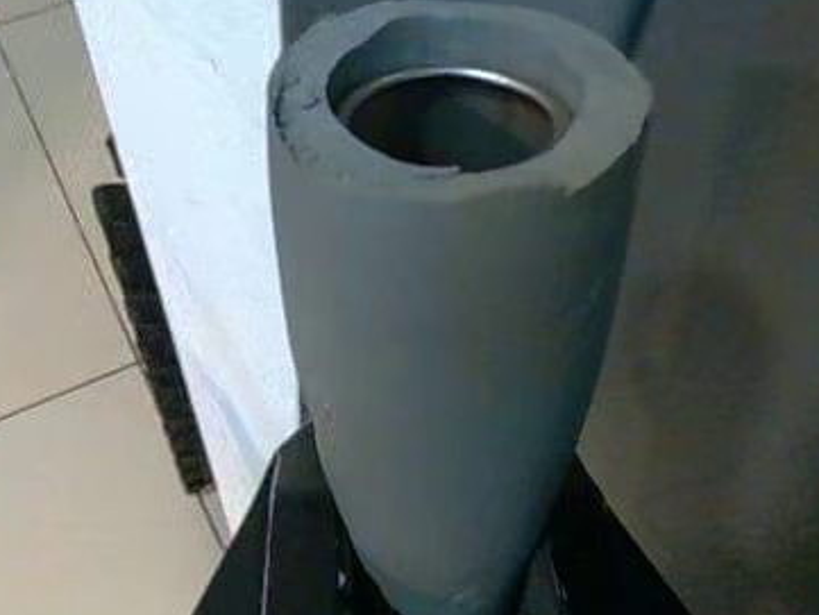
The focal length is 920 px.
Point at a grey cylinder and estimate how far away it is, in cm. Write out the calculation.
Pixel: (454, 139)
Opposite edges: (378, 584), (475, 5)
Size in pixels = sqrt((475 - 378)^2 + (584 - 5)^2) = 587 px
True size: about 4.5 cm
Depth = focal length * true size / size in pixels = 920 * 4.5 / 587 = 7.1 cm
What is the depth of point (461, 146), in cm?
6.8
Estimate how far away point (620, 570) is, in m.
0.07
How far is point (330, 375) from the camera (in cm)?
6.3
